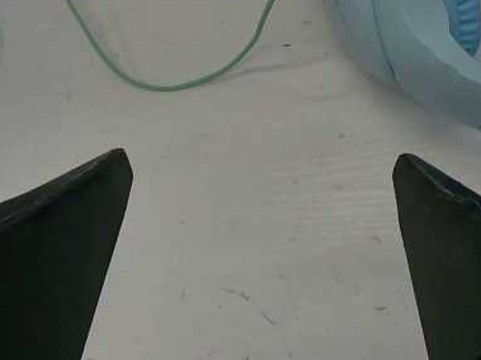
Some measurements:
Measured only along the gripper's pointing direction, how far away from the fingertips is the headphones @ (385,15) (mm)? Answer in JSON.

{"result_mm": 108}

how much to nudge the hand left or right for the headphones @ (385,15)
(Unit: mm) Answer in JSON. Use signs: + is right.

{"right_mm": 56}

